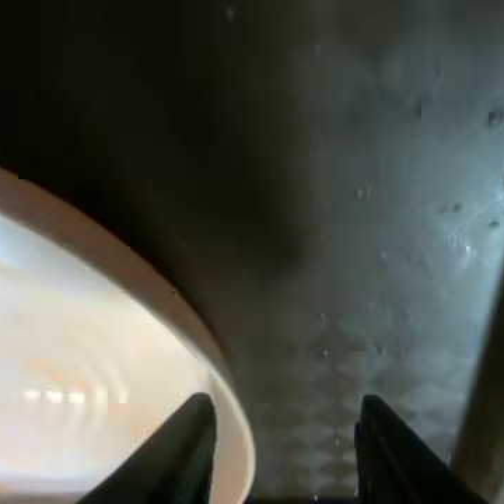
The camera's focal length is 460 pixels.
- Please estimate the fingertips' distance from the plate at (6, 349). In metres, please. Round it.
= 0.08
